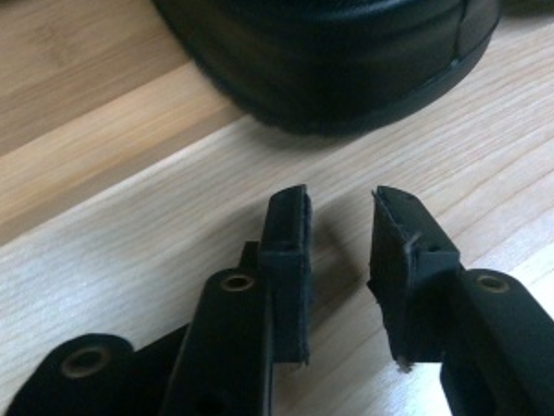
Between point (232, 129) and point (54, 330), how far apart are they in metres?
0.078

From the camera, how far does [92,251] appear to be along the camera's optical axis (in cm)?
12.2

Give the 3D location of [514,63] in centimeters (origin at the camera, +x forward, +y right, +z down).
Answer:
(13.2, 8.2, -5.0)

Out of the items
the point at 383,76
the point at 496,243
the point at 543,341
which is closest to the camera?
the point at 543,341

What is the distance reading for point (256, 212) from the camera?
123 millimetres

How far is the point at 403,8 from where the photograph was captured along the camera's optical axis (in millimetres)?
78

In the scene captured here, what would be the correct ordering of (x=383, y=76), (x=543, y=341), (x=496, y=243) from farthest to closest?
(x=496, y=243) > (x=383, y=76) > (x=543, y=341)

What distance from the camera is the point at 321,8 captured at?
0.258 feet

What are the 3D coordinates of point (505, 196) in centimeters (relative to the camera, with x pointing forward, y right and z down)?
(11.9, 7.1, -0.4)

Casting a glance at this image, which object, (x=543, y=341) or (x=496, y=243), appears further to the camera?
(x=496, y=243)

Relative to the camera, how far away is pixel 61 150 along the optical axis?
12.1 centimetres

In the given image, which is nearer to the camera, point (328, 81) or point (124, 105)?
point (328, 81)

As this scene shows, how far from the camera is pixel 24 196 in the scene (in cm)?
11.8

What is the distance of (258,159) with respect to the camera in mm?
128

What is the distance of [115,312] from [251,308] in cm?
6.7

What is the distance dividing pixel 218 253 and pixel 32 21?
105 mm

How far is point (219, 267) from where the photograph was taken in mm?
118

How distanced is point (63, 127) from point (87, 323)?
58mm

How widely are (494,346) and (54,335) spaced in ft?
0.369

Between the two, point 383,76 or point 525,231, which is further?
point 525,231

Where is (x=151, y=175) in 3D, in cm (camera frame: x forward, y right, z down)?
(12.8, -3.9, -1.0)

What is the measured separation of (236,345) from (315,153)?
3.17 inches

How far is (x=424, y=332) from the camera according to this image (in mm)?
75
